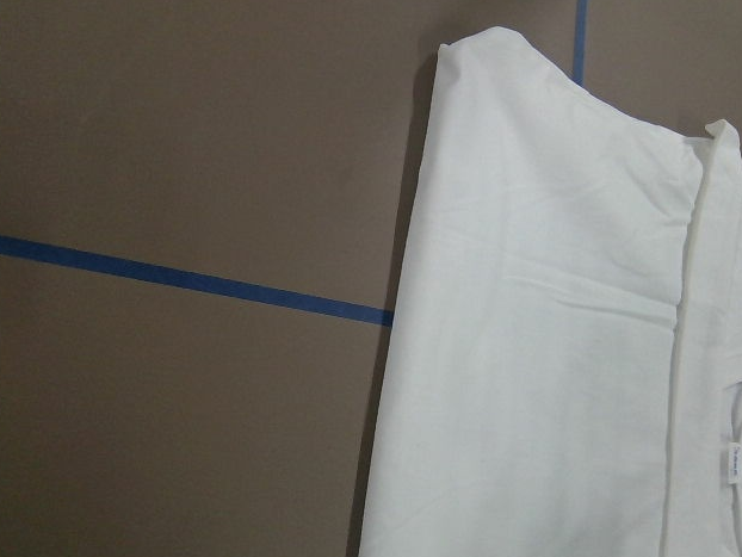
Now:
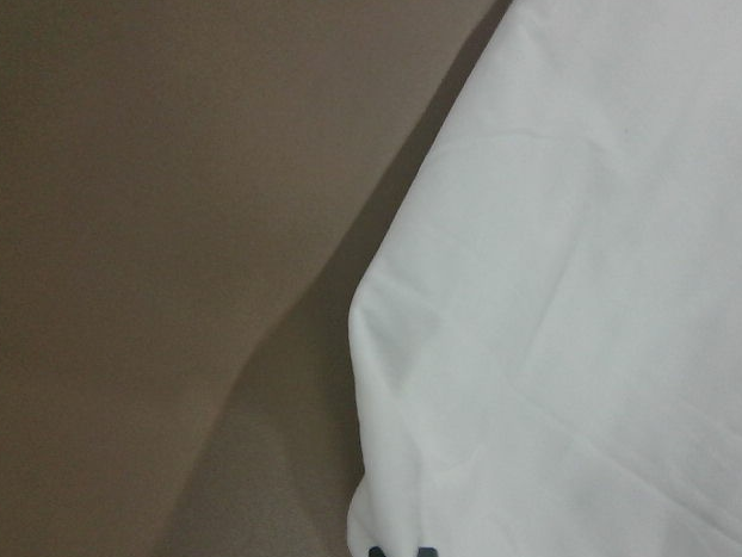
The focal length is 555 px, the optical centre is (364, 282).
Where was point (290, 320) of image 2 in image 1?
out of view
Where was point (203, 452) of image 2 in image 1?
out of view
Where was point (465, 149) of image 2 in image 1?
[386, 521]
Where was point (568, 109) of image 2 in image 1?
[439, 452]
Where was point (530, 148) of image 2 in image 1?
[425, 493]
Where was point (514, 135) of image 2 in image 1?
[412, 491]
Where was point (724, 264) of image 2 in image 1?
[577, 486]
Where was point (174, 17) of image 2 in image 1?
[177, 549]
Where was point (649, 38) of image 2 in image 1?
[471, 372]
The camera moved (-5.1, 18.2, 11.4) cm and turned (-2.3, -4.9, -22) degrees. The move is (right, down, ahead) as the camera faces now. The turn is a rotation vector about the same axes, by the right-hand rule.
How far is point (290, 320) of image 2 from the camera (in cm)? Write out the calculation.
In image 1: out of view, so can't triangulate
Depth by eye: about 20.6 cm
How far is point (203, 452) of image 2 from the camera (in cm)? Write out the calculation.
In image 1: out of view, so can't triangulate
Depth by eye: about 19.7 cm
